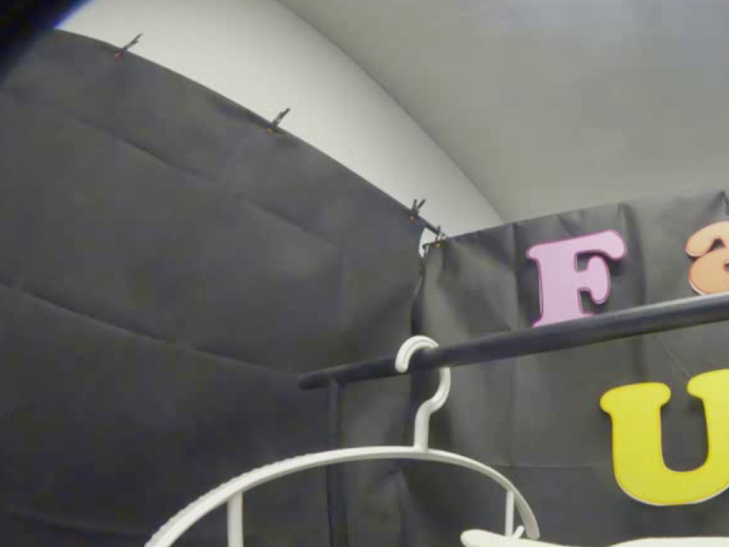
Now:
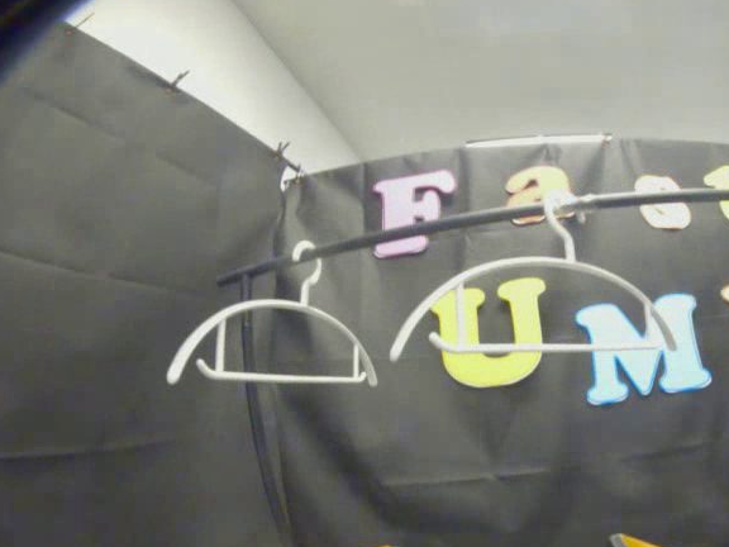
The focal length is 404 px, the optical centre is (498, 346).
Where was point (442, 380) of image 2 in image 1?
[614, 496]
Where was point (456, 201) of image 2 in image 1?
[627, 270]
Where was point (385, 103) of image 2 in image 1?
[527, 163]
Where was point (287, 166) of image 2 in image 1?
[425, 227]
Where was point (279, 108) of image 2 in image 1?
[407, 159]
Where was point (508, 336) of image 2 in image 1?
[700, 443]
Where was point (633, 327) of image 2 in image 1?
out of view
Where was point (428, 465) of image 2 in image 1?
out of view
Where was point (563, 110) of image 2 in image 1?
[714, 162]
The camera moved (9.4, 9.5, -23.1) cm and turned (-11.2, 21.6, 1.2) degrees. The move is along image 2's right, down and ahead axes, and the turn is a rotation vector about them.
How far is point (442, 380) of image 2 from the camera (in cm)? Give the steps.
In image 1: (614, 496)
Lens distortion: too large to triangulate
Estimated depth ≈ 101.0 cm
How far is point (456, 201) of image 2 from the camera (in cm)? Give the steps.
In image 1: (627, 270)
Lens distortion: too large to triangulate
Estimated depth ≈ 126.3 cm
